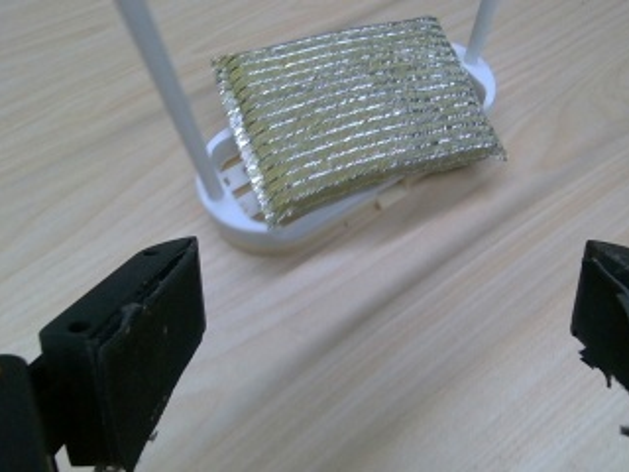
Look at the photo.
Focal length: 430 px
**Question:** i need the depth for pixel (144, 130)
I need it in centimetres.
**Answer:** 25.0 cm.

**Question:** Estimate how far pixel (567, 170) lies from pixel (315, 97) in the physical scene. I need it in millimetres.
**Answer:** 143 mm.

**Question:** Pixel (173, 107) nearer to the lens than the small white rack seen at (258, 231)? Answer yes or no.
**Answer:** Yes.

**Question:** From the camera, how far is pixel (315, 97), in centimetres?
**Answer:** 20.0 cm.

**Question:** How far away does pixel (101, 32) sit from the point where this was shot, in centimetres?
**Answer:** 28.7 cm.

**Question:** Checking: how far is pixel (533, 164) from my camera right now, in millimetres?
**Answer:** 225 mm.

